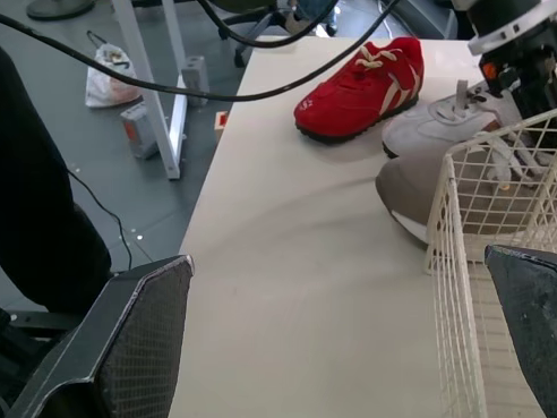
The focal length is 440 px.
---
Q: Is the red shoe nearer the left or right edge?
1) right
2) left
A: 1) right
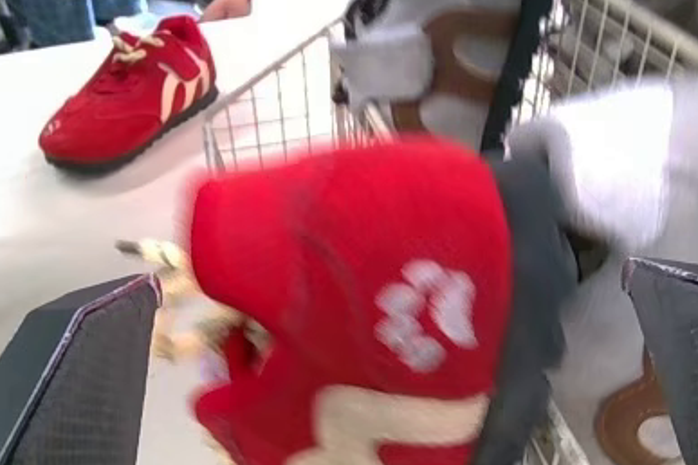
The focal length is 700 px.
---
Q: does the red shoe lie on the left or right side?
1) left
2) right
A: 1) left
